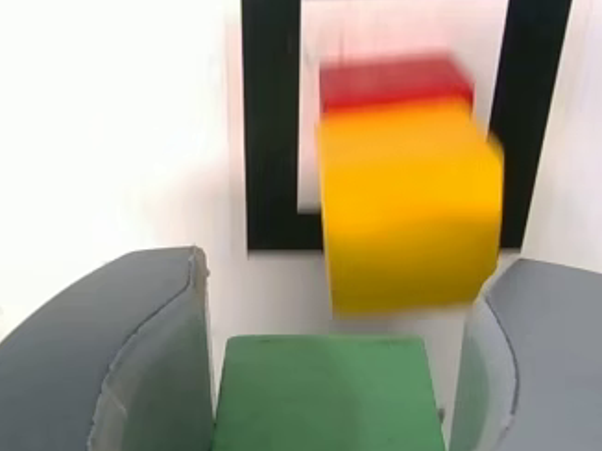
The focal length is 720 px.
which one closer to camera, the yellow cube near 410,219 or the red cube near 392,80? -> The yellow cube, it seems.
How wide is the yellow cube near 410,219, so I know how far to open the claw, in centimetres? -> 3.9 centimetres or so.
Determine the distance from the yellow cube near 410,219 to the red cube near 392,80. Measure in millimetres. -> That's roughly 59 millimetres.
